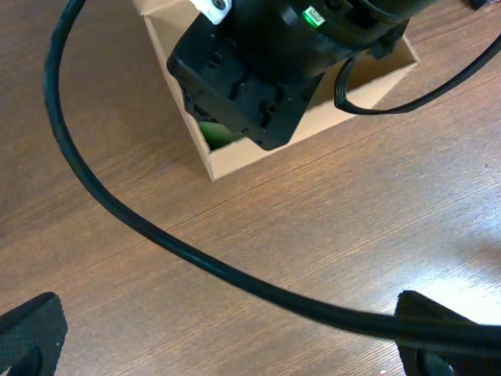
Operator: Left or right: where is the box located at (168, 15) relative to the jaws?
Robot: left
Operator: Relative to the claw's center line in the wrist camera, how far up or down is the box, in cm? No need to be exact. Leave out the unit. Positive means up.
Robot: +8
Operator: Suppose you drive the end effector forward by 17 cm. Would you still come up short of the box?
Robot: Yes
